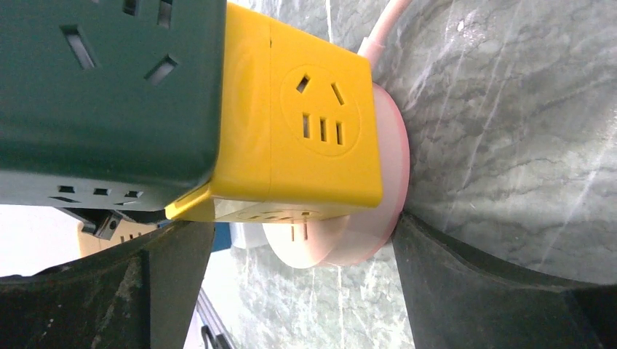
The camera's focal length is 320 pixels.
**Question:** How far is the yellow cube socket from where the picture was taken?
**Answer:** 8.9 centimeters

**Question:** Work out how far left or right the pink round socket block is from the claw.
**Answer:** 1.5 centimeters to the right

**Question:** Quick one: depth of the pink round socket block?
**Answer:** 13.1 centimeters

